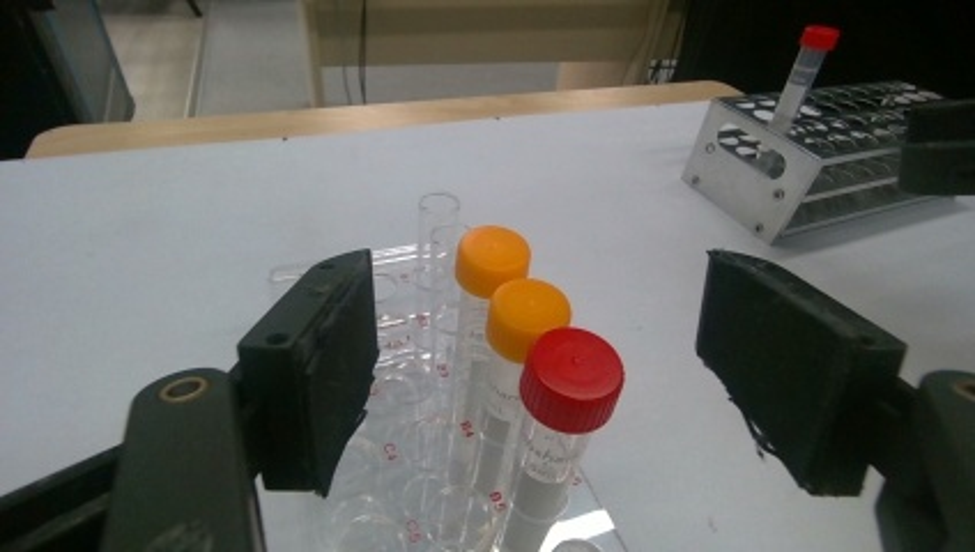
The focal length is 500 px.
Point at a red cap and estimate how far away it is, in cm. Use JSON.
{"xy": [573, 364], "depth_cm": 10.4}
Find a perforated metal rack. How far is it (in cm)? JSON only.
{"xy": [808, 178], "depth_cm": 33.6}
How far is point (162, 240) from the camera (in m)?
0.309
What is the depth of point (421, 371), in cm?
16.9
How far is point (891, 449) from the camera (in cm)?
6.6
